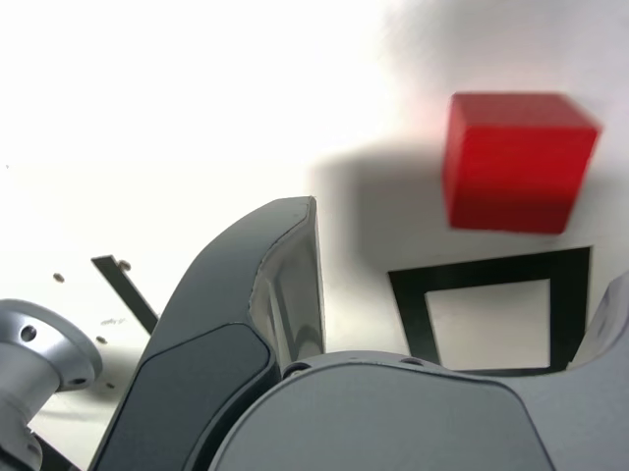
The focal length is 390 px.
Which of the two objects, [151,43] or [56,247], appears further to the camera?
[56,247]

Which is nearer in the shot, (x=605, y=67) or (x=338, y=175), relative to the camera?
(x=605, y=67)

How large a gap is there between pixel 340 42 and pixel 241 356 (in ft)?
0.43

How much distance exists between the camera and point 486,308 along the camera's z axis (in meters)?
0.21

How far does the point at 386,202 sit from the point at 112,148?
0.15 m

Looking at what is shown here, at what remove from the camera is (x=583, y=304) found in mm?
198

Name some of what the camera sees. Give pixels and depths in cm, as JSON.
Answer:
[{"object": "red cube", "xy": [516, 162], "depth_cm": 12.3}]

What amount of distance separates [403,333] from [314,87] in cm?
15.4

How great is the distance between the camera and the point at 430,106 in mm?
158

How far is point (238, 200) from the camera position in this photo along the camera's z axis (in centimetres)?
20.5

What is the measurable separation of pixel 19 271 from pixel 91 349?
0.278 feet

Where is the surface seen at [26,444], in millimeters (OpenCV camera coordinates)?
(-216, 157, 288)

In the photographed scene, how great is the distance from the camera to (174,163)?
20.0 centimetres

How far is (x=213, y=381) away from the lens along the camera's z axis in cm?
6.5

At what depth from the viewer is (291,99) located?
16.8cm

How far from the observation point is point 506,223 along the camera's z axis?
0.14m

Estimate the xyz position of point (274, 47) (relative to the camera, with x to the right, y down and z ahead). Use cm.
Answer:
(-1.5, -7.8, 15.7)

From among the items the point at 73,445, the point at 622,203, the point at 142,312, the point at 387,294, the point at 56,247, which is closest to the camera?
the point at 622,203
